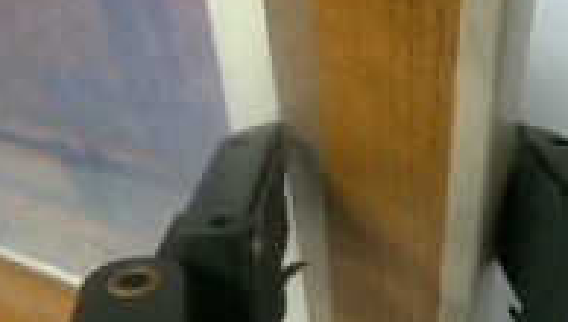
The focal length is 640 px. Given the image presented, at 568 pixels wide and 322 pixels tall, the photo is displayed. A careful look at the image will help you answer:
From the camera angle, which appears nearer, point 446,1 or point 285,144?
point 446,1

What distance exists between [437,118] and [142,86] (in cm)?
7.4

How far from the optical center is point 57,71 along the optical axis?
0.154 meters

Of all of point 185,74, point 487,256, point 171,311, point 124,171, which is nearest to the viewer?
point 171,311

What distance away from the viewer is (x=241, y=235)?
0.072 meters

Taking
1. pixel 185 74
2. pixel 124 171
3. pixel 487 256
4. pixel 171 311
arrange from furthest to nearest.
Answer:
pixel 124 171 > pixel 185 74 > pixel 487 256 > pixel 171 311

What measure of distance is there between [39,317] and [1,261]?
0.89 inches

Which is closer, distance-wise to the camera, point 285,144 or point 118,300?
point 118,300

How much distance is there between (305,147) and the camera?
0.094m

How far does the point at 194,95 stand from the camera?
120 mm

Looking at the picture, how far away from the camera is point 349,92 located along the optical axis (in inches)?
3.32

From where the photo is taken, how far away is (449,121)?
0.079 meters

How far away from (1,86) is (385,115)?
0.408 feet

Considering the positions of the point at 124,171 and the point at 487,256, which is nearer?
the point at 487,256

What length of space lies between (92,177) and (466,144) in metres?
0.118

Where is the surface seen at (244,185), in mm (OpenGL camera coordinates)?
(-5, -3, -82)

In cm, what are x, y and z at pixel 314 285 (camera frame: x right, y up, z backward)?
(0.5, -2.1, -10.9)

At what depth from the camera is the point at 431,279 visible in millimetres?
91

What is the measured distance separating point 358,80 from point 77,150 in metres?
0.109

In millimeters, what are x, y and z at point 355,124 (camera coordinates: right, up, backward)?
(10, 5, -86)

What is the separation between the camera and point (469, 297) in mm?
90

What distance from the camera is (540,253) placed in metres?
0.082
